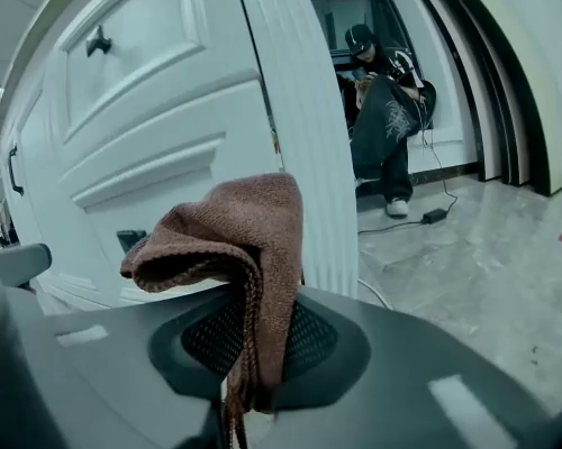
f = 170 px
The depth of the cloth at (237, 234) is 3.1 inches.
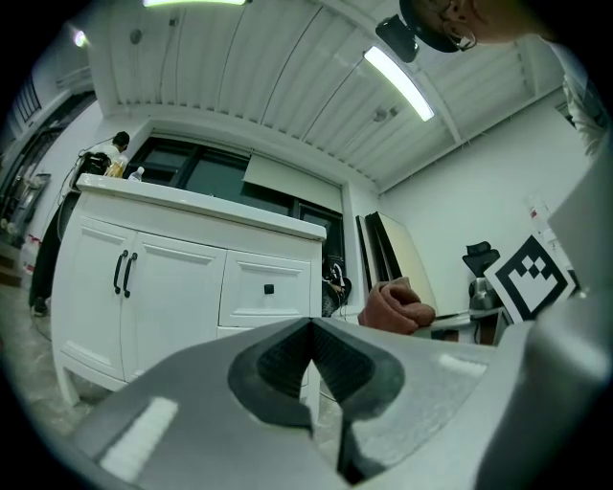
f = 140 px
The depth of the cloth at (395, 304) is 4.4 inches.
